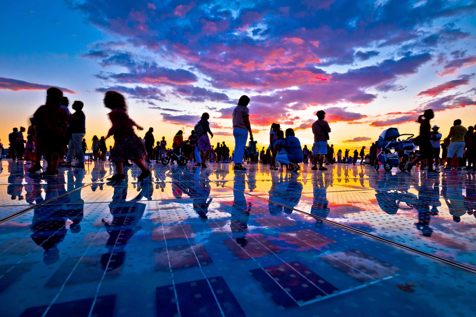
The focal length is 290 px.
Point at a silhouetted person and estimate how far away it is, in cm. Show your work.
Location: (124, 137)
Edges: (113, 91), (137, 178)
Size in pixels = sqrt((137 - 113)^2 + (178 - 91)^2) = 90 px
True size: about 128.9 cm
Distance from the camera = focal length * true size / size in pixels = 290 * 128.9 / 90 = 415.3 cm
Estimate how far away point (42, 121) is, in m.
4.440
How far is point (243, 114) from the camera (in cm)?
594.9
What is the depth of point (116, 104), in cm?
413.7
